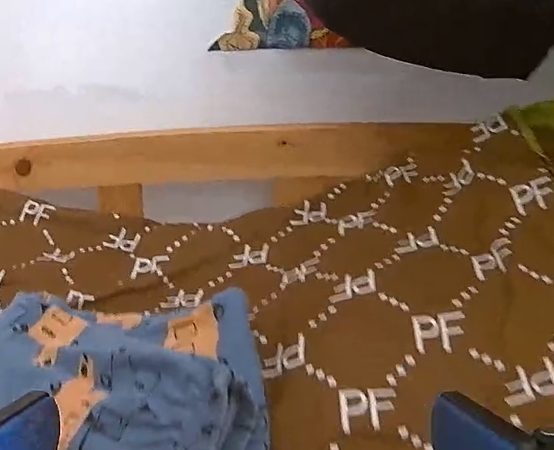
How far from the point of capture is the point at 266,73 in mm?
656

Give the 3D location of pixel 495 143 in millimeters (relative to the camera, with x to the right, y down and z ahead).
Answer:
(190, -72, 475)

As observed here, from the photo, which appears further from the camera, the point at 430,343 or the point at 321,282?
the point at 321,282

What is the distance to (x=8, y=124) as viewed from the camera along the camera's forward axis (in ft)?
2.146

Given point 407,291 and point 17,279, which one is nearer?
point 407,291

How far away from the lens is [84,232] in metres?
0.583

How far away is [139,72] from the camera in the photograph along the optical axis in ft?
2.138

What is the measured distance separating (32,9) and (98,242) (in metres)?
0.312

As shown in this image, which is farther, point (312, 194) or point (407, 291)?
point (312, 194)

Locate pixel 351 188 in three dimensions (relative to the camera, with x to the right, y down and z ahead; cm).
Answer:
(7.4, -3.6, 57.3)

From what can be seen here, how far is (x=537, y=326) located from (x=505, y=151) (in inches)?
7.18

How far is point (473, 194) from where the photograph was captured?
44.8cm

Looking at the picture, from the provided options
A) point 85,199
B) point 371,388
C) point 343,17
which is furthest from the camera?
point 85,199

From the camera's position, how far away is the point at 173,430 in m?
0.308

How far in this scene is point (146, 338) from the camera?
0.389 meters

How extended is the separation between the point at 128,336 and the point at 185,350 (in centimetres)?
4.2

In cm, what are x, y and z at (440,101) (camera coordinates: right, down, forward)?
(19.5, -14.8, 66.1)

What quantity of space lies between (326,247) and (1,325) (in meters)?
0.270

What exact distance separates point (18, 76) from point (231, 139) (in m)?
0.288

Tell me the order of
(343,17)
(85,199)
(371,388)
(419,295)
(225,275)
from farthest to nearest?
1. (85,199)
2. (225,275)
3. (343,17)
4. (419,295)
5. (371,388)

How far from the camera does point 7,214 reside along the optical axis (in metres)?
0.574

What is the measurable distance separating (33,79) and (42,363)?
414 mm

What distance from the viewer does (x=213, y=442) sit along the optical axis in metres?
0.300
